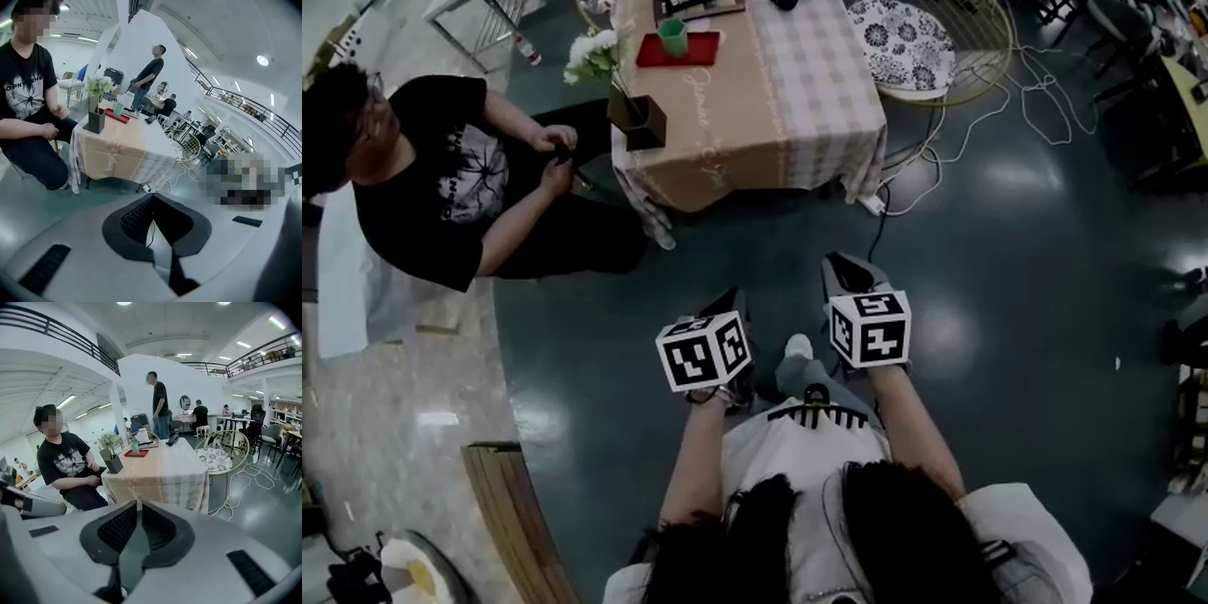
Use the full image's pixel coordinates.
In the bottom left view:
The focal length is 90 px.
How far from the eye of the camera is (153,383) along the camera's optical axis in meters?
1.59

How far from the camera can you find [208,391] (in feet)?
9.28

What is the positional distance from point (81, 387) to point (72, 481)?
334.2 cm

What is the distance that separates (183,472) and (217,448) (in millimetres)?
1632

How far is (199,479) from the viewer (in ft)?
1.31

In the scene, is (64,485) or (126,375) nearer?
(64,485)

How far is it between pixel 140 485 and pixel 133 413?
3.22 meters

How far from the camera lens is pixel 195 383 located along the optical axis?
2.78m

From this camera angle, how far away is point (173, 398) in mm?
3042

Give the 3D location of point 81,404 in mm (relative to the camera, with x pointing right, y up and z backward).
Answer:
(-3298, 2435, -3259)

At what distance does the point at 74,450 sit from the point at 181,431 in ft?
8.32

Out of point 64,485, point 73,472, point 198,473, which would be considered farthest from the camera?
point 73,472

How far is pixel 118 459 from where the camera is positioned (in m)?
0.54

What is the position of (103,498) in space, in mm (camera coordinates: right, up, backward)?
(-356, -353, -573)

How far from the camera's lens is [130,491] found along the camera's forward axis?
19.40 inches

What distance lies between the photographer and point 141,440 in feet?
2.75

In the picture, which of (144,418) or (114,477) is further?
(144,418)
